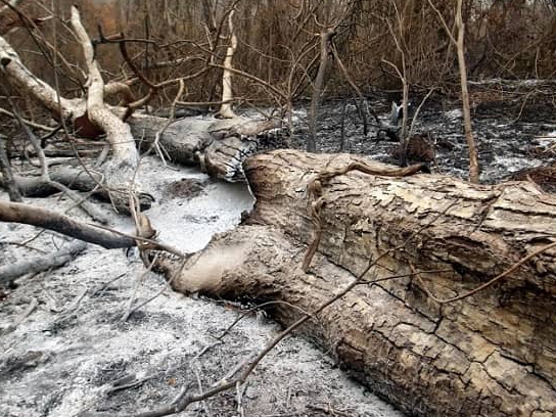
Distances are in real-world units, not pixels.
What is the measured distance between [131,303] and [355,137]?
2.72m

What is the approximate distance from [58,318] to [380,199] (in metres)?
1.51

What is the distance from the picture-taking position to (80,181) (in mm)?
3546

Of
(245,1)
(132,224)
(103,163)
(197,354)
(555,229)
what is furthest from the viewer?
(245,1)

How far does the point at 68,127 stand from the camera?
170 inches

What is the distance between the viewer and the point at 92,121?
4023 mm

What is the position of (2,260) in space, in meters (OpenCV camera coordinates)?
(-1.57, 0.29, 2.47)

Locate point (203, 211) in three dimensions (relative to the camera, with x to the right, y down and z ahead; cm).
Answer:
(-53, 2, 307)

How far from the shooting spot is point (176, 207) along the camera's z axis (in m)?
3.14

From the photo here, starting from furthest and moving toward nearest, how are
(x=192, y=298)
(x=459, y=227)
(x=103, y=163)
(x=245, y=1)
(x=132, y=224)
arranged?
(x=245, y=1) → (x=103, y=163) → (x=132, y=224) → (x=192, y=298) → (x=459, y=227)

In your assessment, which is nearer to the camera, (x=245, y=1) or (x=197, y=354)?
(x=197, y=354)

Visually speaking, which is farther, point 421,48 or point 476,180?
point 421,48

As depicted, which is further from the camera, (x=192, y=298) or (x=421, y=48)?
(x=421, y=48)

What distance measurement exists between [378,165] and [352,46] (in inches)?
133

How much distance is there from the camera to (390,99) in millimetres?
5120

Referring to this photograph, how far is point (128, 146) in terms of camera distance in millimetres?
3535

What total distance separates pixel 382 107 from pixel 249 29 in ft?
7.88

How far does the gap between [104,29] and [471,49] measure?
593cm

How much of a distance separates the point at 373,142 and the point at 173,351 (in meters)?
2.72

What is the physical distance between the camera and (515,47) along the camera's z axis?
5341 millimetres

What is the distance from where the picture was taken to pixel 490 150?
3210 millimetres

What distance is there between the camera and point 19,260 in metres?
2.45

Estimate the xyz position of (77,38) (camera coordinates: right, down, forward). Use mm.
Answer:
(-2181, -1852, 4668)
